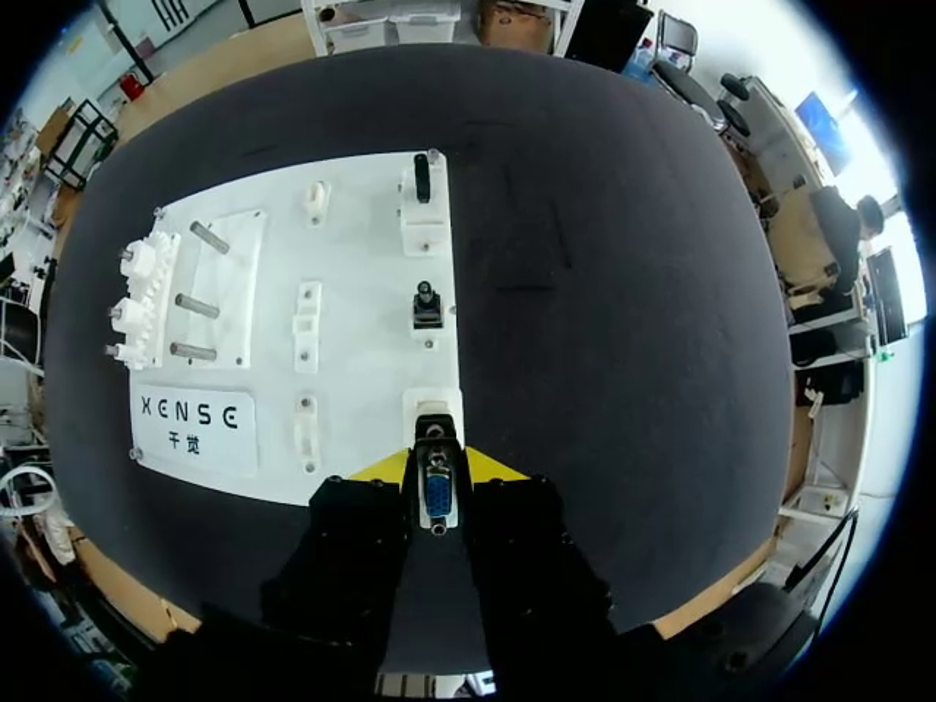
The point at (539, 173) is 0.0 cm above the table.
